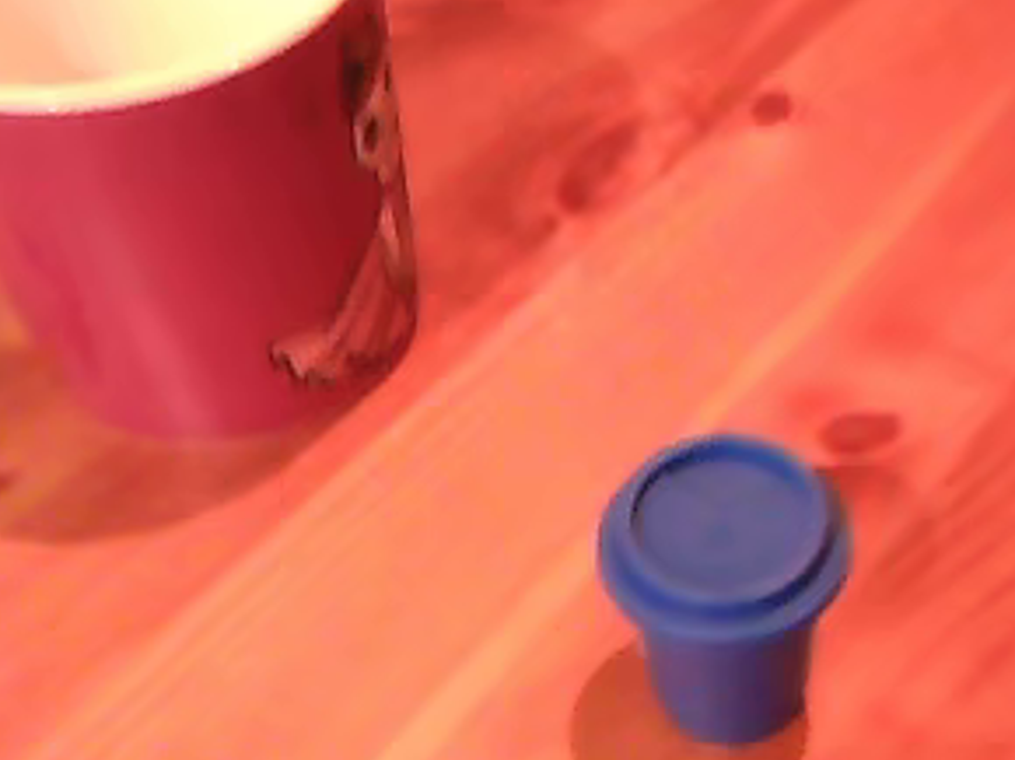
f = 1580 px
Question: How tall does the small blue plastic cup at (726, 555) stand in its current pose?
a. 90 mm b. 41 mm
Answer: b

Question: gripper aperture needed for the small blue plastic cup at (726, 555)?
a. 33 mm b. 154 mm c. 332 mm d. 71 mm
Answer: a

